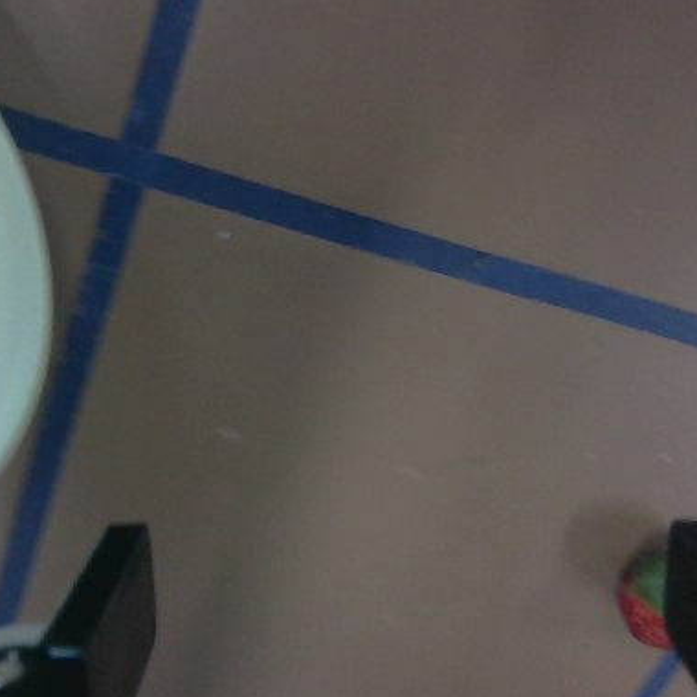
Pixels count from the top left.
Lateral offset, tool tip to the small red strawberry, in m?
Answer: For the small red strawberry: 0.085 m to the right.
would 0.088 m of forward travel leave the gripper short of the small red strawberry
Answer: Yep.
